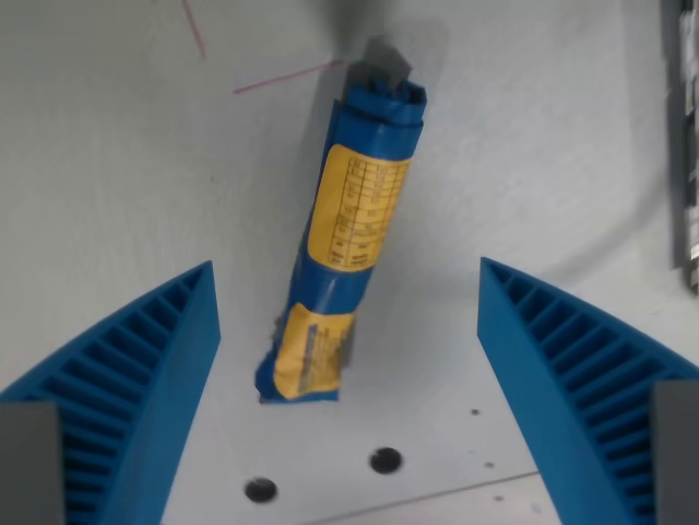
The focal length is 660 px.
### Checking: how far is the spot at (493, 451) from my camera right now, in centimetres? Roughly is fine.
35 cm

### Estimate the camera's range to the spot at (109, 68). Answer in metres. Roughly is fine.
0.26 m

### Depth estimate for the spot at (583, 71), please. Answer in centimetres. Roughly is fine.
27 cm

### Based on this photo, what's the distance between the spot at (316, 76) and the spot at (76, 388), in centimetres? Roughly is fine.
19 cm

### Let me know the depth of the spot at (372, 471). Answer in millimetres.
359 mm

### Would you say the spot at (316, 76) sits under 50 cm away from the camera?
Yes

